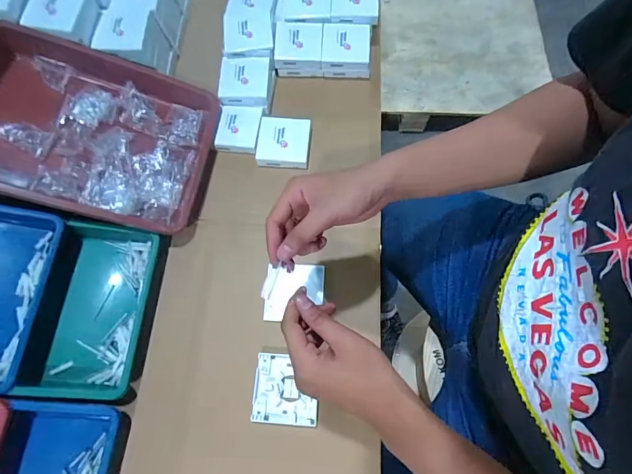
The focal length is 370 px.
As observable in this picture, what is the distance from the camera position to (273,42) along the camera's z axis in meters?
0.647

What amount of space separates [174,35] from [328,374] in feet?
2.237

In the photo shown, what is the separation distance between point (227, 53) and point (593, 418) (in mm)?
683

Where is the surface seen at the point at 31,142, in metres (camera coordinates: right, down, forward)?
(-0.419, -0.139, 0.544)

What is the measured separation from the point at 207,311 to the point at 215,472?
234 millimetres

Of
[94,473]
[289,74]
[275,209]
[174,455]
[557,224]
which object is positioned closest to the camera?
[557,224]

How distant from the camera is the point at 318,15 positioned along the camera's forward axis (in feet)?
2.171

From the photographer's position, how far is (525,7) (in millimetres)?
1552

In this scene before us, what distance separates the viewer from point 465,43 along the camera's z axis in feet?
5.078

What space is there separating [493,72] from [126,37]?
1422 millimetres

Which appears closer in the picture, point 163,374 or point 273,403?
point 273,403

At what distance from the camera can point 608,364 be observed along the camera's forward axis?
230 millimetres

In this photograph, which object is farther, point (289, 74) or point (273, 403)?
point (289, 74)

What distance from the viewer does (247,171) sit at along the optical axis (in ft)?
2.107

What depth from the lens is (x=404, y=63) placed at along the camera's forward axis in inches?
59.14

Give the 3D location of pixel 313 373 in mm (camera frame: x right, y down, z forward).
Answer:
(-3, 123, 335)

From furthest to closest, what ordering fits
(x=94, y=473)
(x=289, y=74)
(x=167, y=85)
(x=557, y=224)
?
(x=289, y=74) → (x=167, y=85) → (x=94, y=473) → (x=557, y=224)

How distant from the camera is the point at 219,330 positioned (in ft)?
2.036

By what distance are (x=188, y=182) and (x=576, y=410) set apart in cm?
57.8

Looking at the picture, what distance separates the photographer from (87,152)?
0.564m

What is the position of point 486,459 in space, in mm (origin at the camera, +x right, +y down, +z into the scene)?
(147, 192, 319)

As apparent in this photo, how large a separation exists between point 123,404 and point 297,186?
15.22 inches

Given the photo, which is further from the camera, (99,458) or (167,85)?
(167,85)
